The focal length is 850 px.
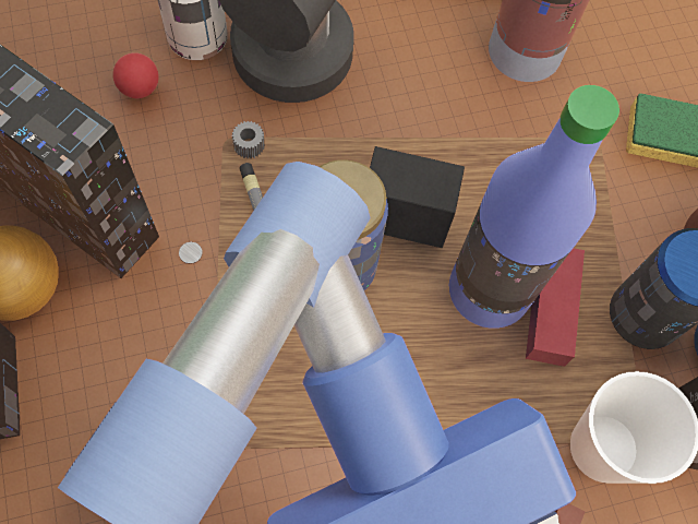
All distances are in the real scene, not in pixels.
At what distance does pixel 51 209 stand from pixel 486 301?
1.209 feet

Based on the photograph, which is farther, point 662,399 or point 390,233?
point 390,233

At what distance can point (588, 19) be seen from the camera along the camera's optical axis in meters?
0.89

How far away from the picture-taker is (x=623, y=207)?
80.7 cm

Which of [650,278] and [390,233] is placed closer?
[650,278]

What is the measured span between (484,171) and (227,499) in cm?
38.2

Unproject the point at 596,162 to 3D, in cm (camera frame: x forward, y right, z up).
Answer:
(82.2, 24.0, 9.7)

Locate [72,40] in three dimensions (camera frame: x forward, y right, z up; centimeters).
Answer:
(85.1, -27.8, 22.2)

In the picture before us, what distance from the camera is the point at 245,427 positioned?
344 millimetres

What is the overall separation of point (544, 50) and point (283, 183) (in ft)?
1.50

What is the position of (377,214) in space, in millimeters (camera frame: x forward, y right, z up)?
(635, 22, 36)

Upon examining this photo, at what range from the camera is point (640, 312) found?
0.70 meters

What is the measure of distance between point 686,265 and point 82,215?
46.3 centimetres

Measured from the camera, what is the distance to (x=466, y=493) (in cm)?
44.9

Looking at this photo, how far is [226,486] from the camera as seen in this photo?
694 millimetres

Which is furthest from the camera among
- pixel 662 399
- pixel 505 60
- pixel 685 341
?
pixel 505 60

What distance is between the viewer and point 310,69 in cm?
80.9

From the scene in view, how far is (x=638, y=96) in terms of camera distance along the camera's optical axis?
2.713ft

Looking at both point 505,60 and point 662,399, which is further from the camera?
point 505,60

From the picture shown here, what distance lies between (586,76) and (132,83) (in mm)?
450

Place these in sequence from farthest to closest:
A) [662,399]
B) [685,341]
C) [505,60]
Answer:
[505,60]
[685,341]
[662,399]

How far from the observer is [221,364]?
0.36 metres

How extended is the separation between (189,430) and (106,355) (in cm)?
43.0
